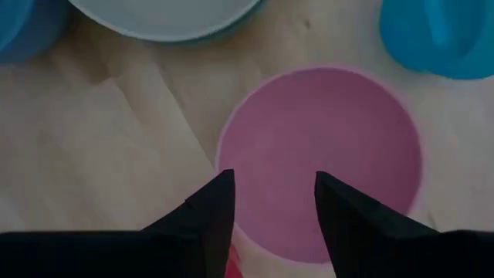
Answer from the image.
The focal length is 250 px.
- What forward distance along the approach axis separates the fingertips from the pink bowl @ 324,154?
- 12.4 centimetres
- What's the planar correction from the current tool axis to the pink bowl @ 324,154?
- right: 6.2 centimetres, down: 4.2 centimetres
